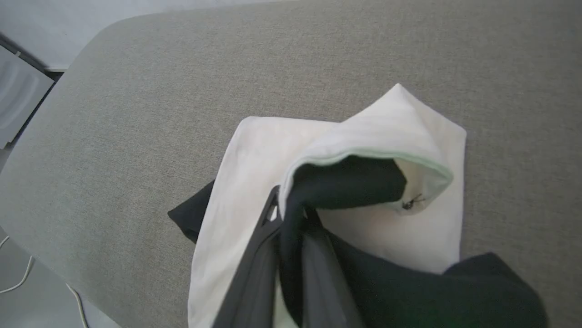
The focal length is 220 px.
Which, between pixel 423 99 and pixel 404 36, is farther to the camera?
pixel 404 36

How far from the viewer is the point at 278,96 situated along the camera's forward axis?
244 millimetres

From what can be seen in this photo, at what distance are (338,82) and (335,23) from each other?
4.27 inches

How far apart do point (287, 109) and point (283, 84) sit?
1.44 inches

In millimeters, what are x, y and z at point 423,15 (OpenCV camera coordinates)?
(161, -177, 262)

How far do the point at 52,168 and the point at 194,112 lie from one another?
10.11 inches

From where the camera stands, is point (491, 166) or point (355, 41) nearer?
point (491, 166)

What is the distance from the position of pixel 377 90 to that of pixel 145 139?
0.894 feet

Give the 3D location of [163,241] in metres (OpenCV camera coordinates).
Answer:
(-0.128, 0.080, 0.224)

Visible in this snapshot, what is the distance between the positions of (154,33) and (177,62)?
139 mm

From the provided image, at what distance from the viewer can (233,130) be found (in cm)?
23.9

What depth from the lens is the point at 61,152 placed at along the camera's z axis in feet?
1.07

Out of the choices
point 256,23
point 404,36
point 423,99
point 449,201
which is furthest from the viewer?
point 256,23

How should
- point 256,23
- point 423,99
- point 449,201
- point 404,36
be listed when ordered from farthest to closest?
point 256,23, point 404,36, point 423,99, point 449,201

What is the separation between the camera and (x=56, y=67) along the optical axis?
1073 mm

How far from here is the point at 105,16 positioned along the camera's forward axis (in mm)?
708

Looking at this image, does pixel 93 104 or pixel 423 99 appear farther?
pixel 93 104

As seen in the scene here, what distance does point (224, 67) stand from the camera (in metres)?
0.29

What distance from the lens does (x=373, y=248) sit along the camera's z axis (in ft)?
0.53

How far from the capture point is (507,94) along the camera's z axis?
0.19 metres

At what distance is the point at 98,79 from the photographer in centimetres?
37.6

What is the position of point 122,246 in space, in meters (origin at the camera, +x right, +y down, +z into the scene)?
(-0.184, 0.092, 0.240)

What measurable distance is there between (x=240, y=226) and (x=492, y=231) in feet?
0.61
